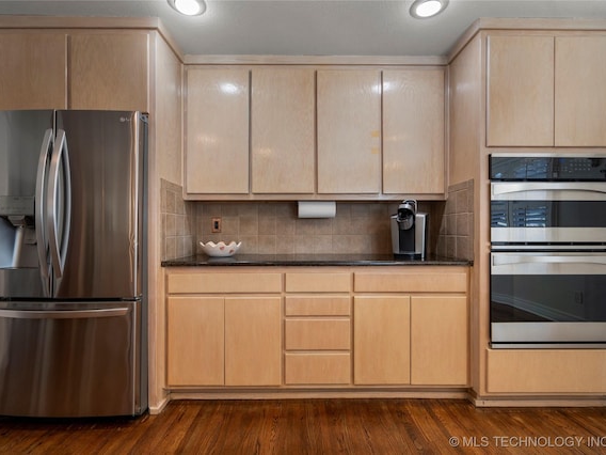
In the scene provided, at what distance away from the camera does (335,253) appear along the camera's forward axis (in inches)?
114

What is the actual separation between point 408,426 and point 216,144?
2.23 meters

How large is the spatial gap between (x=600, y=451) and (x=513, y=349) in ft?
1.88

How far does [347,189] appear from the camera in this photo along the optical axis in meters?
2.62

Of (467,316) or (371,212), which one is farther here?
(371,212)

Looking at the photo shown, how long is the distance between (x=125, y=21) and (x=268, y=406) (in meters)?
2.51

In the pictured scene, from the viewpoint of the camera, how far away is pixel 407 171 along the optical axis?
2607 mm

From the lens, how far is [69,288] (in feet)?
6.41

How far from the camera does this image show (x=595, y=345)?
2.13 m

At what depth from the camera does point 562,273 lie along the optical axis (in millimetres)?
2113

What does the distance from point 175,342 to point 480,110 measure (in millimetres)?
2397

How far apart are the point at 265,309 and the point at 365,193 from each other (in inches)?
44.3

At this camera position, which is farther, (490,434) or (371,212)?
(371,212)

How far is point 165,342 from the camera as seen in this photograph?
2211 mm

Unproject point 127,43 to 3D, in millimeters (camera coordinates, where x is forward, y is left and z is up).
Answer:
(2104, 1059, 1112)

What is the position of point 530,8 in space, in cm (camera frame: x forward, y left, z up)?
(206, -135, 129)

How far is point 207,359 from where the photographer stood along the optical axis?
222 cm

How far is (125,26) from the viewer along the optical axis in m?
2.10

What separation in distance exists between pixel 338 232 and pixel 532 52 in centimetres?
176

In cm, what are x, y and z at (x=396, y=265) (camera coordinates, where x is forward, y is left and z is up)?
(225, -60, -24)

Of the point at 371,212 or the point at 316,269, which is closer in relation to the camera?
the point at 316,269
